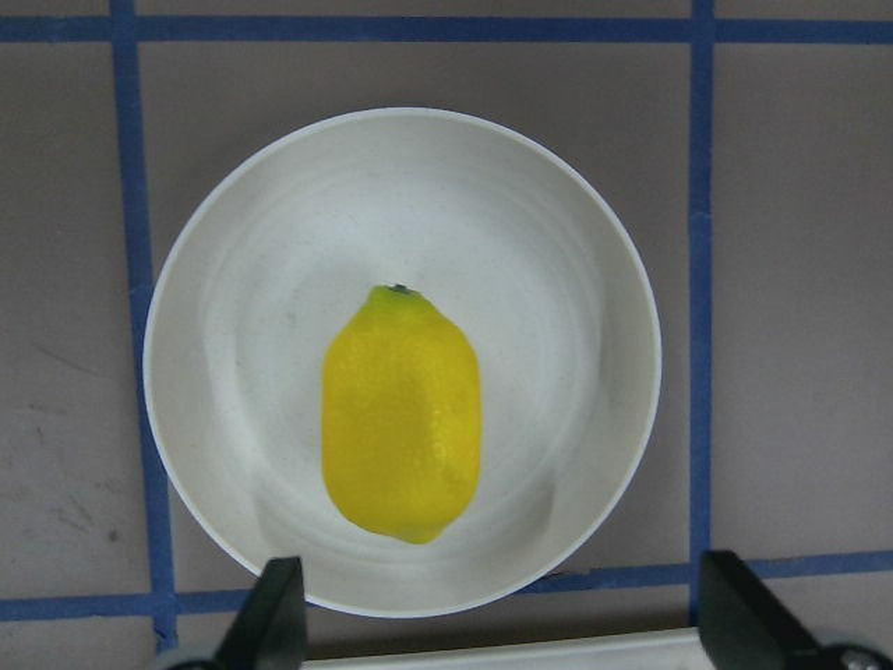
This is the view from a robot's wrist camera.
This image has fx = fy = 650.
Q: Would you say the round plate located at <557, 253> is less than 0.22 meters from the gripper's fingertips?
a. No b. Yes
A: b
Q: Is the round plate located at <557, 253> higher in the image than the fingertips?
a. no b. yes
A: b
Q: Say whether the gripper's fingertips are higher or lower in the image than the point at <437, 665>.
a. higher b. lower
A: a
